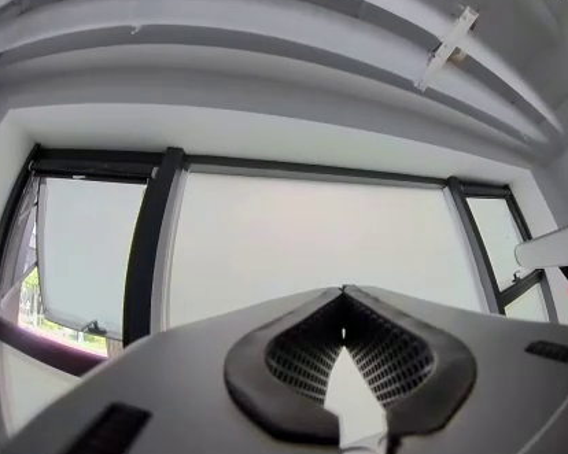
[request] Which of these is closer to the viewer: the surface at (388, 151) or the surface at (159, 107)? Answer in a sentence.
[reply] That would be the surface at (159, 107).
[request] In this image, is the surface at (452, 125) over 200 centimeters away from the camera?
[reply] no
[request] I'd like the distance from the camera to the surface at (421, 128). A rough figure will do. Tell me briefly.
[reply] Looks like 83 centimeters.
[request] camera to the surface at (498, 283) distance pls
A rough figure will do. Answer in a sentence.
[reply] It's 88 centimeters away.
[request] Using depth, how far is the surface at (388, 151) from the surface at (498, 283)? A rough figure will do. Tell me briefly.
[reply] Approximately 115 centimeters.
